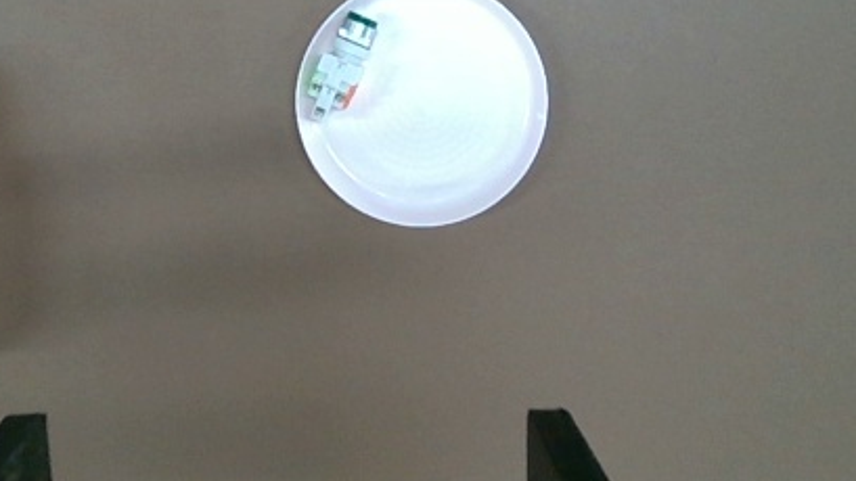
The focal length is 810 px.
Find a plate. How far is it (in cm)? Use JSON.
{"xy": [455, 139], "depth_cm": 60.9}
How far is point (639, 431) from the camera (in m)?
0.620
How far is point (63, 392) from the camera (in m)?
0.676
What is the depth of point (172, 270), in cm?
65.2
